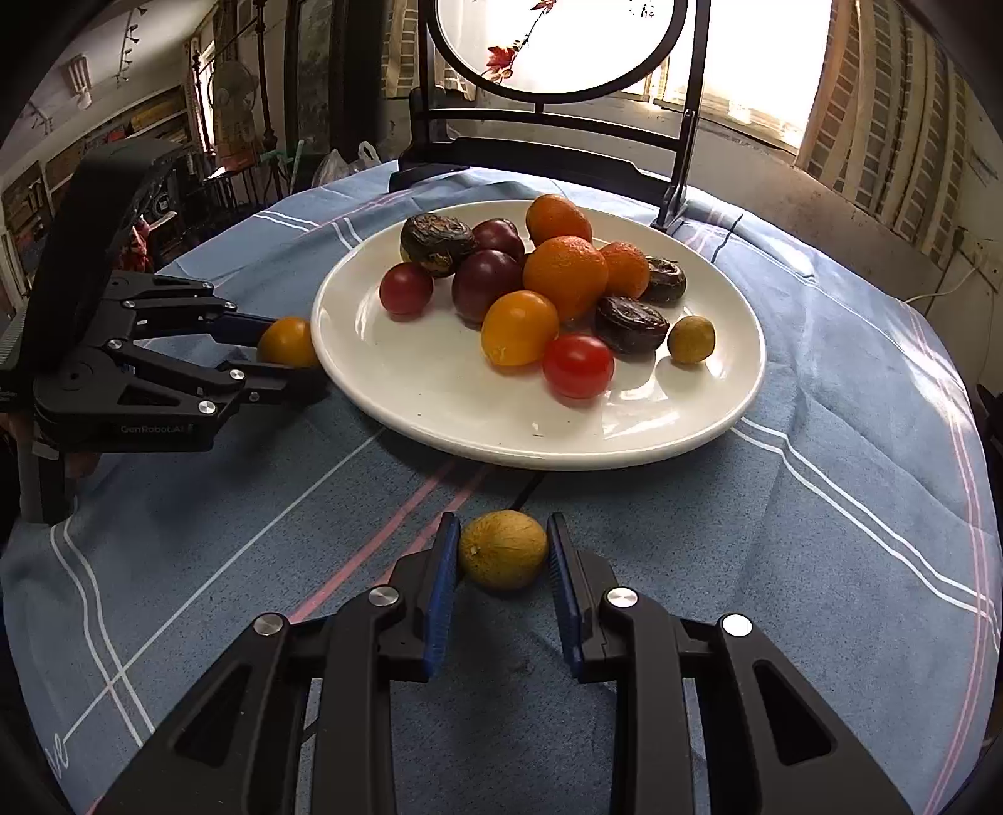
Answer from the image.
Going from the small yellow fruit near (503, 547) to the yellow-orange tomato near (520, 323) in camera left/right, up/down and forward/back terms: 0.8 cm to the right, 8.1 cm up and 6.6 cm forward.
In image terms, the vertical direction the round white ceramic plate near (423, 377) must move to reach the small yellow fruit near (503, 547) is down.
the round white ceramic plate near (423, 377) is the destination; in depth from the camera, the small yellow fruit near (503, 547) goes farther
